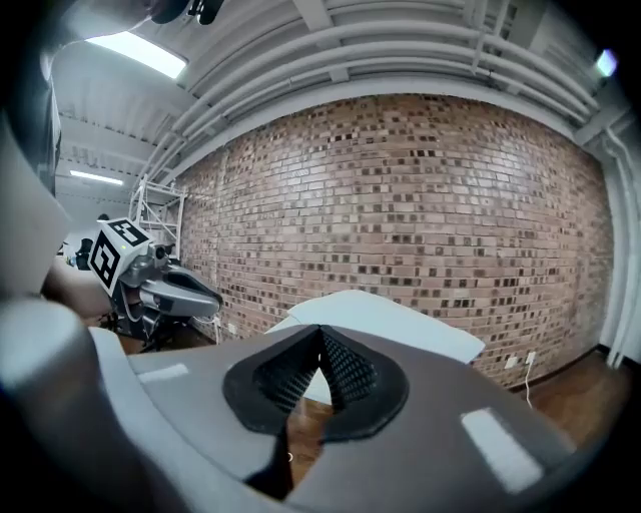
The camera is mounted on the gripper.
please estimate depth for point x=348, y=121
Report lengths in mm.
884 millimeters

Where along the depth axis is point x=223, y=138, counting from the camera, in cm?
134.6 centimeters

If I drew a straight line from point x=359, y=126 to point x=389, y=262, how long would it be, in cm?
93.6 centimeters

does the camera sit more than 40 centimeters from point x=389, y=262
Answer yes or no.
yes

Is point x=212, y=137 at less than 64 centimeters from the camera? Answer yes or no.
no

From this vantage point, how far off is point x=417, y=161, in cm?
74.7 centimeters

